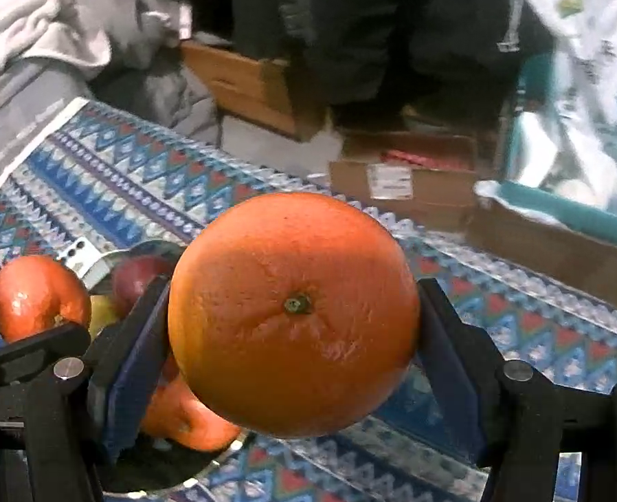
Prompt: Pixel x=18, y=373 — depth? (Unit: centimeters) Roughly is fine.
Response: 12 centimeters

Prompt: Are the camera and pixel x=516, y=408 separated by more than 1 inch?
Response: yes

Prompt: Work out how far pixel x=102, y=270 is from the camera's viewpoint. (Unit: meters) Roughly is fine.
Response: 0.43 meters

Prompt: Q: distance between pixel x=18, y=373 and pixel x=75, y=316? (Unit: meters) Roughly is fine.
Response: 0.04 meters

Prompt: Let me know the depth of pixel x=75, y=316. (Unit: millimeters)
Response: 151 millimeters

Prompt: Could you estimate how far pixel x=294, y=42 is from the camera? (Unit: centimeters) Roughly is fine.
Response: 61 centimeters

